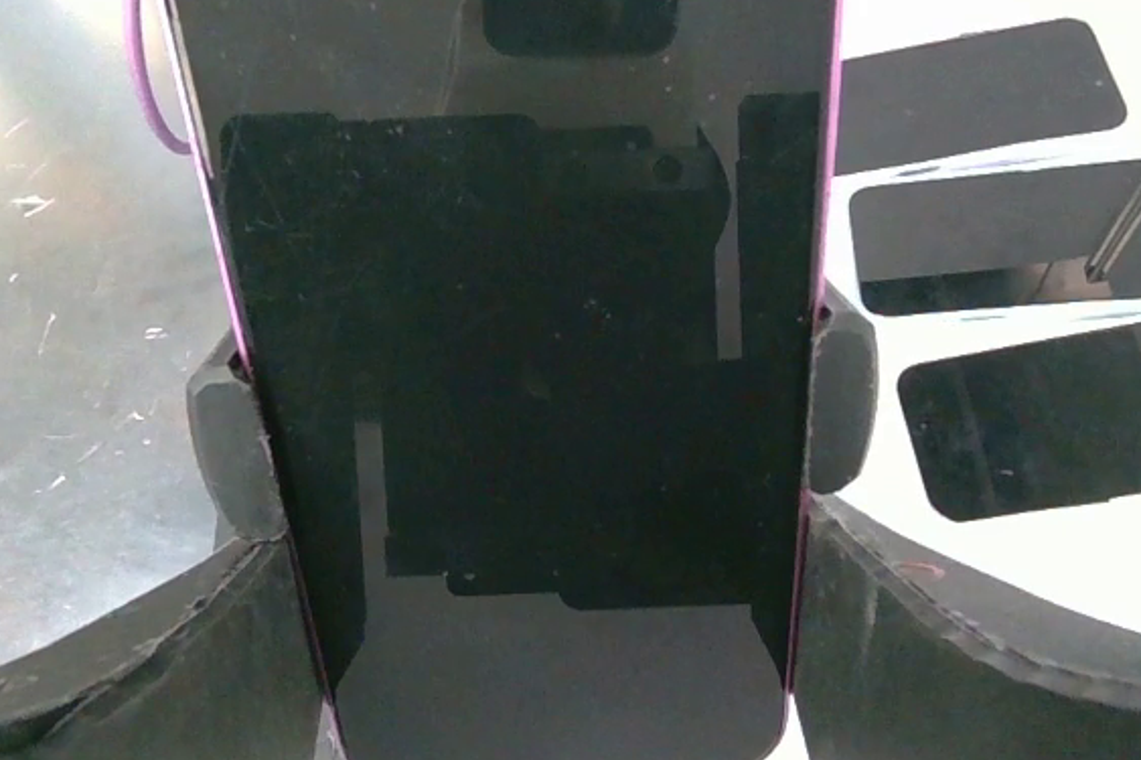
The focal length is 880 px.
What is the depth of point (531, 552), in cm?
10.6
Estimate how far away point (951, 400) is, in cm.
37.1
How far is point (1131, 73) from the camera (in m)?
0.417
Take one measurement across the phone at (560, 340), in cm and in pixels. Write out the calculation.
Real size: about 7.1 cm
Edges: (240, 340), (811, 340)
Size in pixels = 811 - 240 = 571 px
